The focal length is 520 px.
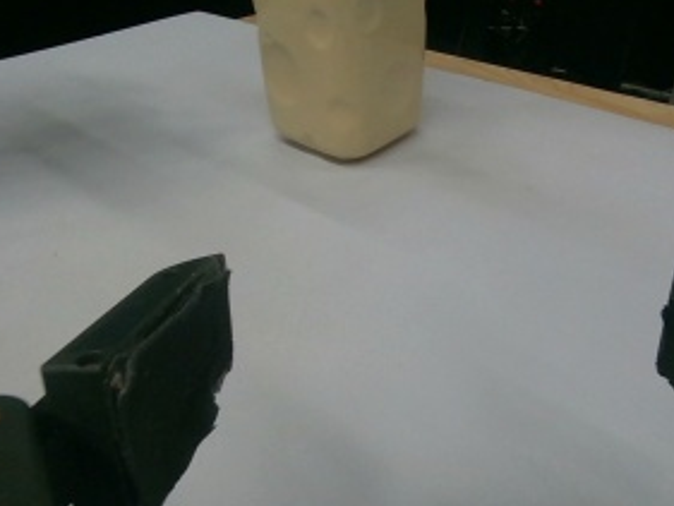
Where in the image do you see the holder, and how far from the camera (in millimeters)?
(344, 51), 283 millimeters

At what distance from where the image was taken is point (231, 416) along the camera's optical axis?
19.1 centimetres

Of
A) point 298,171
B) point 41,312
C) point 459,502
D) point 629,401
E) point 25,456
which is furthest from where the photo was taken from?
point 298,171

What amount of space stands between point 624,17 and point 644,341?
1595 millimetres

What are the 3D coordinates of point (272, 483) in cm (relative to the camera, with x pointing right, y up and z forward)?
(-2.0, -7.4, 16.9)

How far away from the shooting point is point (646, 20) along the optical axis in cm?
140.9

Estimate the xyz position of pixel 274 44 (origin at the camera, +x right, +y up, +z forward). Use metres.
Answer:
(-0.035, 0.122, 0.309)

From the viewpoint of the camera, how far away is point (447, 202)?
11.45 inches

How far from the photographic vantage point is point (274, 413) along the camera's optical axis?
0.19 metres

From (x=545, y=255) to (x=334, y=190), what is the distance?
0.12 meters

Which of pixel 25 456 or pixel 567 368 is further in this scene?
pixel 567 368

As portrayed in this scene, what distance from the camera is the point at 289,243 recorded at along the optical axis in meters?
0.27

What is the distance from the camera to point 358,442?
0.583 ft

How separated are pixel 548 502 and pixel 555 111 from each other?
0.31 meters

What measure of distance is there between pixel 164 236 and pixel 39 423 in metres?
0.23

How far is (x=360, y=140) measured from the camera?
318 mm

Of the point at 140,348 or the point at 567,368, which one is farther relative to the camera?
the point at 567,368

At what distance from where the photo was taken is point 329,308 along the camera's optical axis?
23.1 centimetres
